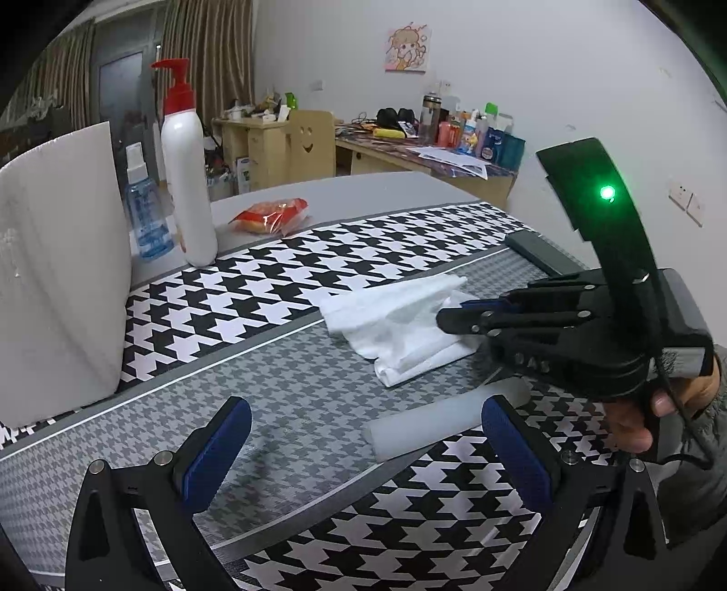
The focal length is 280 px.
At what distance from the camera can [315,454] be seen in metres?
0.13

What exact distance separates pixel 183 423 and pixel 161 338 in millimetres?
77

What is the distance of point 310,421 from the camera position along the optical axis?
143 millimetres

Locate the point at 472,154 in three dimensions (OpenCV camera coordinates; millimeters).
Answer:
(416, -635, 903)

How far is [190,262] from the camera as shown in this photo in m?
0.22

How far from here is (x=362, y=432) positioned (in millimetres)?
142

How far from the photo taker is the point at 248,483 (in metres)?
0.11

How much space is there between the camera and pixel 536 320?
0.408 ft

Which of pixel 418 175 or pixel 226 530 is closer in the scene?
pixel 226 530

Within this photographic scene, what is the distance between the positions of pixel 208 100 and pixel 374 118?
245.8 cm

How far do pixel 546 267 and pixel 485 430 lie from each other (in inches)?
10.88

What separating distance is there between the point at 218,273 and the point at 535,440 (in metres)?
0.26

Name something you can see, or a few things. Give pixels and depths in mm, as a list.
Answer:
- cloth (400,323): 183 mm
- pale foam roll (435,422): 139 mm
- tabletop (281,386): 156 mm
- small blue spray bottle (145,209): 202 mm

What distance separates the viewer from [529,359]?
106 mm

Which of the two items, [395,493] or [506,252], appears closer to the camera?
[395,493]

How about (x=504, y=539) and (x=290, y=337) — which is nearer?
(x=504, y=539)

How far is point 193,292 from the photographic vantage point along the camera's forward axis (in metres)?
0.20

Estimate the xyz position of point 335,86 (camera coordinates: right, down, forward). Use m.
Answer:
(-0.208, -1.593, 1.439)
